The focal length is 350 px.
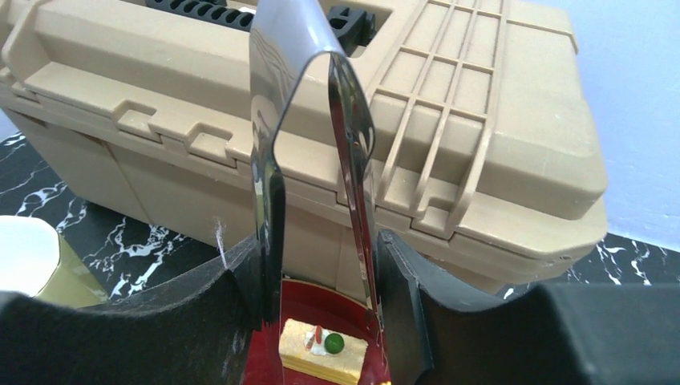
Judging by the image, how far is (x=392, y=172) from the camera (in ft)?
0.532

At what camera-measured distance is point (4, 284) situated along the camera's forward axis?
196 mm

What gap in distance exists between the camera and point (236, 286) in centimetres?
9.5

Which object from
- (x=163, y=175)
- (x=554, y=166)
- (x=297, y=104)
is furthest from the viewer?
(x=163, y=175)

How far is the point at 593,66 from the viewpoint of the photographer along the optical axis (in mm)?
318

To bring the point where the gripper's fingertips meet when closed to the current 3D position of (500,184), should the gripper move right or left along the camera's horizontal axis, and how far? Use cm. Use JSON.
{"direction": "right", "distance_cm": 8.0}

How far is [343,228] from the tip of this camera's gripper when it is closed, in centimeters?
7.9

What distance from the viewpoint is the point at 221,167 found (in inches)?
7.61

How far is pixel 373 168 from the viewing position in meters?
0.168

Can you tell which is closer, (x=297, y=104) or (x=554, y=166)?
(x=554, y=166)

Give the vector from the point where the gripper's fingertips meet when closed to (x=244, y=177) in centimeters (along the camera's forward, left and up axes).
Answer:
(4.2, 4.5, 2.8)

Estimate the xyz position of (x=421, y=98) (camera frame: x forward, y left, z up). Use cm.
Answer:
(15.9, -3.7, 4.5)

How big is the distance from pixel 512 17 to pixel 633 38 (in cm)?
13.8

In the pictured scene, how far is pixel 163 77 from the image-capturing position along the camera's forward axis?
18.8 centimetres

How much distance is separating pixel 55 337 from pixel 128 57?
194 millimetres

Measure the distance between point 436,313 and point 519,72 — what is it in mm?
177

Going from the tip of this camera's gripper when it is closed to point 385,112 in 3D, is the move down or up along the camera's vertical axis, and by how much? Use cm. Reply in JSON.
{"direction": "up", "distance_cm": 5.6}

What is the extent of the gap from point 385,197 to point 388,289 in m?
0.060

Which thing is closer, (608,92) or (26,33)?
(26,33)

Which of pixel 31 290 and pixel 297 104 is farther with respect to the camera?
pixel 31 290

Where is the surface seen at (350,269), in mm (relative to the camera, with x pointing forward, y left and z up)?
(266, -7, -56)

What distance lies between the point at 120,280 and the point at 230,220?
133 mm

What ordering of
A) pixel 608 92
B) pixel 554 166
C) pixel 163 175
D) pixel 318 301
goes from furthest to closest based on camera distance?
1. pixel 608 92
2. pixel 318 301
3. pixel 163 175
4. pixel 554 166

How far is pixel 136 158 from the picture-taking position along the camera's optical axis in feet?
0.865

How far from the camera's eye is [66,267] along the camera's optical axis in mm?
213

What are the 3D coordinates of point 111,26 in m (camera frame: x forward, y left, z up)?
(0.190, 0.127, 0.094)

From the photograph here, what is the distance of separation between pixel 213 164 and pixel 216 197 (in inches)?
2.92
